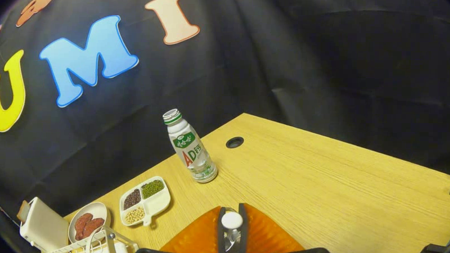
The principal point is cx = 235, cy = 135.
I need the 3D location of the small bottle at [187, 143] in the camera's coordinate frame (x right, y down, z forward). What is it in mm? (-92, 18, 340)
